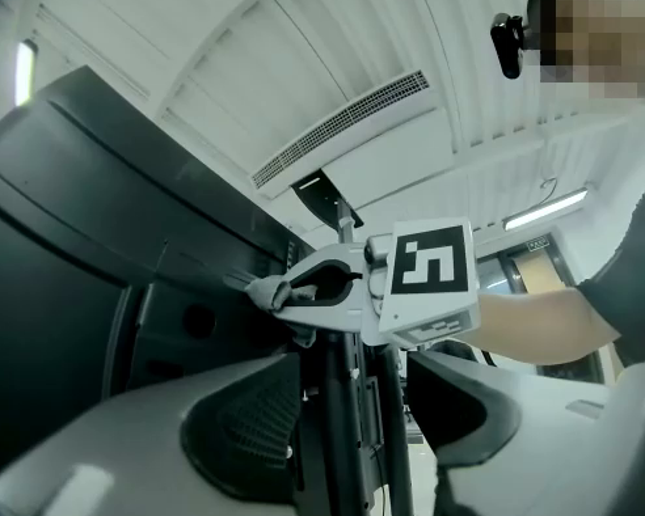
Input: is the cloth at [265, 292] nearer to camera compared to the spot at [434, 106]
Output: yep
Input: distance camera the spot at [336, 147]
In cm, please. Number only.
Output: 121.4
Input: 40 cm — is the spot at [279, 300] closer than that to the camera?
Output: yep
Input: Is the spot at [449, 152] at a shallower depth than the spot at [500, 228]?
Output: yep
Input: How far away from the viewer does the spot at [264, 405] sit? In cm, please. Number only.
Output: 6.6
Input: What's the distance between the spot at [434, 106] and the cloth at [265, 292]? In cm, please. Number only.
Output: 141.7
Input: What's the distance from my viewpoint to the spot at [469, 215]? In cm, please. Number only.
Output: 218.2
